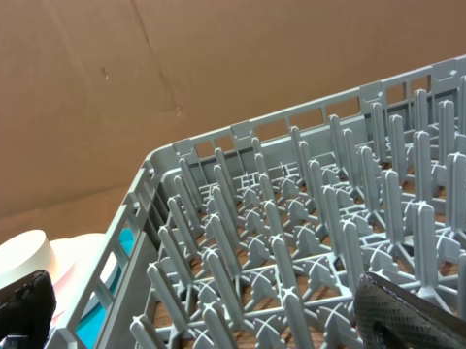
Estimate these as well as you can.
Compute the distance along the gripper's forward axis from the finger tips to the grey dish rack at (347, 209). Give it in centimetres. Approximately 23.8 centimetres.
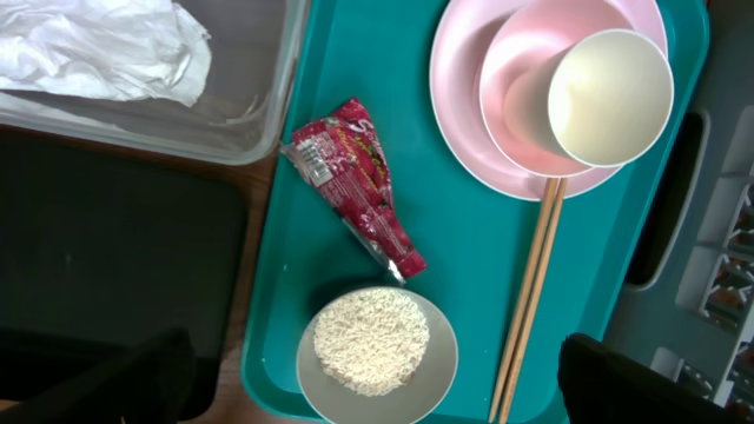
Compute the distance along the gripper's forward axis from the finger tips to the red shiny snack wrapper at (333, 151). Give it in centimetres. Approximately 19.4 centimetres.
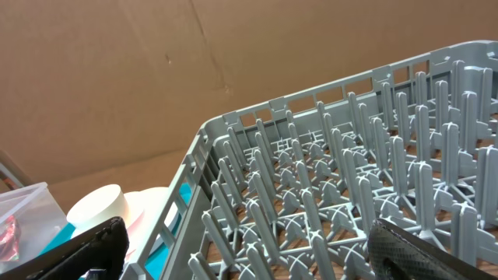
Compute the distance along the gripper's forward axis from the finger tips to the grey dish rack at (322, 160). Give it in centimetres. Approximately 25.3 centimetres.
